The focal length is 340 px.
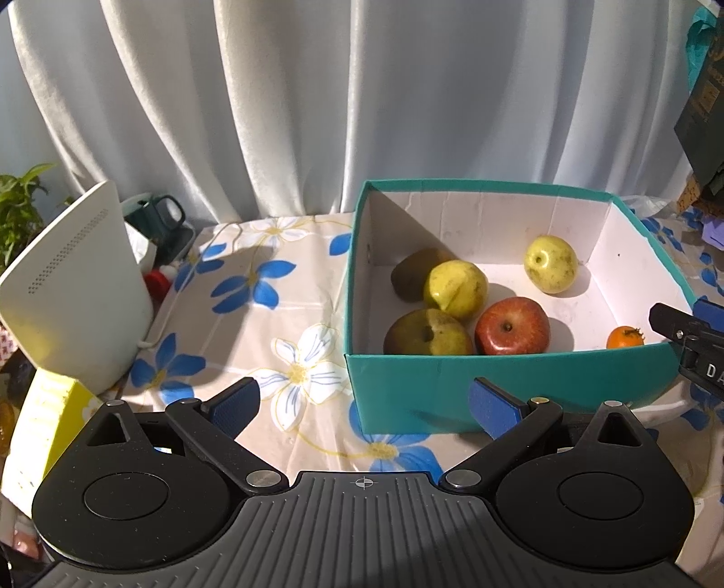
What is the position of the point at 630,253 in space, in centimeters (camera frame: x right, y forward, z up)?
(28.5, 27.5, 4.9)

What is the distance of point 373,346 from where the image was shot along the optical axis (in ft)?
1.016

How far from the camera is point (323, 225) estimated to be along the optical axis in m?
0.464

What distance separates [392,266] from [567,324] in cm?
20.7

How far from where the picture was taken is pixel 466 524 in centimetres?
4.9

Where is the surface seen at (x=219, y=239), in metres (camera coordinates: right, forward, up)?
(-0.210, 0.465, 0.087)

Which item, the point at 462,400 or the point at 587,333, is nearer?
the point at 462,400

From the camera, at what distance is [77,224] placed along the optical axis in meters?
0.242

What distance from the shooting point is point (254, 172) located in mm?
420

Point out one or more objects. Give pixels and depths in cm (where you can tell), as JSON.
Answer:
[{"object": "floral tablecloth", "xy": [272, 290], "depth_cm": 37.8}, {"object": "dark mug", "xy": [158, 222], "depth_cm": 43.7}, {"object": "small orange fruit", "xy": [625, 337], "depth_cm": 24.6}, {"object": "teal box", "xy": [498, 362], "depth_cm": 16.8}, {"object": "red apple", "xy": [512, 326], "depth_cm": 25.2}, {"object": "yellow box", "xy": [45, 416]}]

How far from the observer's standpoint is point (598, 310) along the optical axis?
0.315 meters

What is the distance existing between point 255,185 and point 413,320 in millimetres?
315

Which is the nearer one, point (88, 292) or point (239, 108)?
point (88, 292)

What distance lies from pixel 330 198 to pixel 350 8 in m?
0.268

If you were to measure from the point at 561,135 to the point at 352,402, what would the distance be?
0.480 m

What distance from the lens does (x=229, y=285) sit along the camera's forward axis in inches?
15.36

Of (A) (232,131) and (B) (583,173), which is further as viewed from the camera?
(B) (583,173)

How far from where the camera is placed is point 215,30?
0.293 metres
